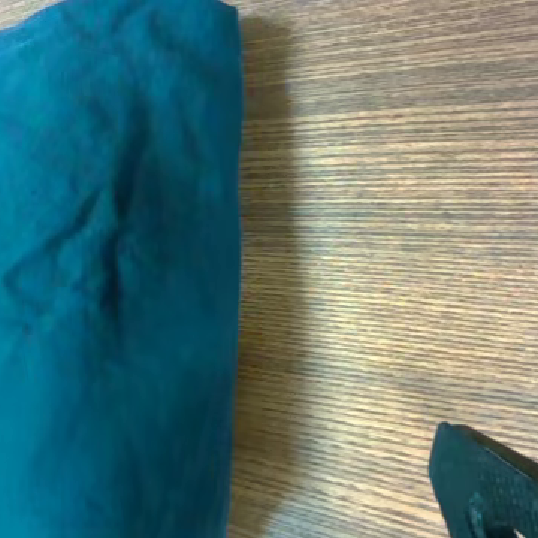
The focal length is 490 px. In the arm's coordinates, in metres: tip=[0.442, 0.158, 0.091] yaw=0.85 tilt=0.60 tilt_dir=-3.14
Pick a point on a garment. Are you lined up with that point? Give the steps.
Garment: pixel (79, 111)
Going straight down, the gripper lands at: (317, 360)
Error right in the image ≈ -0.090 m
Error up in the image ≈ 0.098 m
Image right, in the arm's axes = (cos(yaw), sin(yaw)) = (cos(0.85), sin(0.85)) = (0.660, 0.751)
Image up, in the arm's axes = (-sin(yaw), cos(yaw)) = (-0.751, 0.660)
Move = error right · image right + error up · image up = -0.090 · (0.660, 0.751) + 0.098 · (-0.751, 0.660) = (-0.133, -0.003) m
Goal = tip + move = (0.442, 0.158) + (-0.133, -0.003) = (0.309, 0.155) m
Distance to move = √((-0.133)² + (-0.003)²) = 0.133 m
Lined up (within 0.02 m)? 0.133 ≥ 0.02, so no
